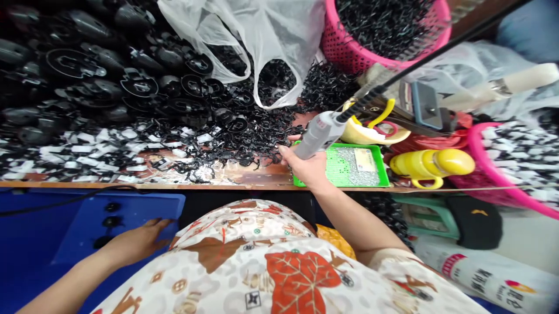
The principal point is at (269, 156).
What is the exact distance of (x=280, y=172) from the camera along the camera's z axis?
1.173 feet

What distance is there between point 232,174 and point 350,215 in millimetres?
262

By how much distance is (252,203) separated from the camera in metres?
0.34

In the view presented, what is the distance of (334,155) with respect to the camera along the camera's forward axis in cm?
38.6

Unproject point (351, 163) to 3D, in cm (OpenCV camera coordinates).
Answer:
(22.9, 2.7, 38.4)

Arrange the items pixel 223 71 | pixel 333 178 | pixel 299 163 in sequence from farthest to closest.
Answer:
pixel 333 178 > pixel 223 71 > pixel 299 163

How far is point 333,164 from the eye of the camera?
0.38 metres

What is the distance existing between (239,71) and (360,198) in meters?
0.98

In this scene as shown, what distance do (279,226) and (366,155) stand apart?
341 millimetres

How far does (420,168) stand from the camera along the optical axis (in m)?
0.35

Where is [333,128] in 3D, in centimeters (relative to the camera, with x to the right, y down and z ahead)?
(7.1, -4.1, 15.1)

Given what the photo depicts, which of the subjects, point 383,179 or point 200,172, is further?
point 383,179

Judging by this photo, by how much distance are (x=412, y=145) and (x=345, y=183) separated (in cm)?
24.9

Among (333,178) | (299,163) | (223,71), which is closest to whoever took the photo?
(299,163)

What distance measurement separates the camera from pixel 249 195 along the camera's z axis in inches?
19.82

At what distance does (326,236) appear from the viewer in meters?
0.51

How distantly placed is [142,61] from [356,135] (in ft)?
1.55

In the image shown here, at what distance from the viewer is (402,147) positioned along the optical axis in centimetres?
41.2

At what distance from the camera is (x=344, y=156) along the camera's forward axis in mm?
388

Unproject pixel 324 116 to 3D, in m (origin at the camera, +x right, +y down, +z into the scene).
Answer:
(0.062, -0.059, 0.153)

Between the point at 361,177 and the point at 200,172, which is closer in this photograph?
the point at 200,172

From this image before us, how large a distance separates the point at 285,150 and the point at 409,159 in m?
0.36
